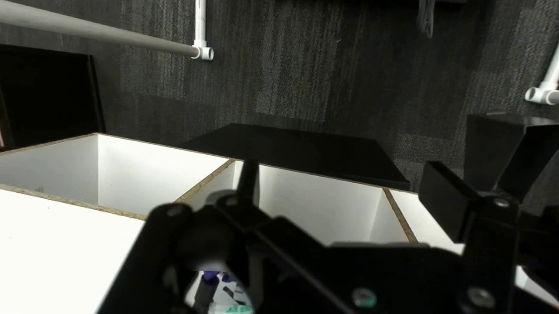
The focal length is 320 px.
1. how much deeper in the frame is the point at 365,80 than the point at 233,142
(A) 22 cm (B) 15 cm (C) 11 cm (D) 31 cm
(A) 22 cm
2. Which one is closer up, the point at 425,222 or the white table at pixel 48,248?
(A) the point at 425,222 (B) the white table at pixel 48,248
(B) the white table at pixel 48,248
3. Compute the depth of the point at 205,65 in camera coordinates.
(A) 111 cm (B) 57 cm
(A) 111 cm
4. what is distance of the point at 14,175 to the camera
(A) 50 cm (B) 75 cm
(A) 50 cm
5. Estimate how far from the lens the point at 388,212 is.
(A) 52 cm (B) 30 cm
(A) 52 cm
